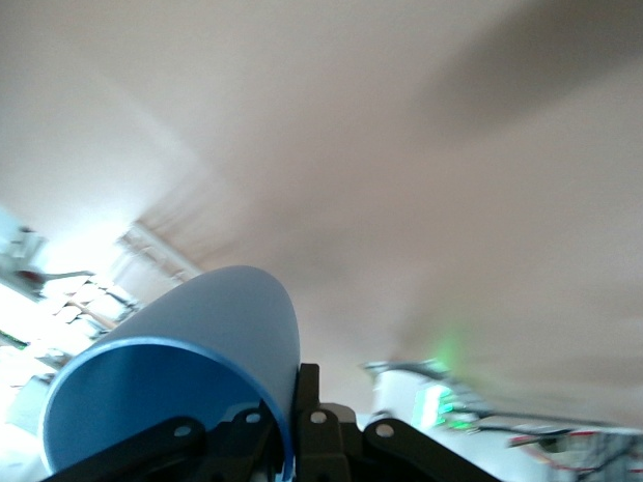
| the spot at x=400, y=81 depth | 14.8 in |
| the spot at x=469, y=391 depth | 31.6 in |
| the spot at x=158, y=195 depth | 28.0 in |
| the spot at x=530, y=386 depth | 27.4 in |
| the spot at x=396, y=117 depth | 16.0 in |
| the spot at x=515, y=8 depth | 11.7 in |
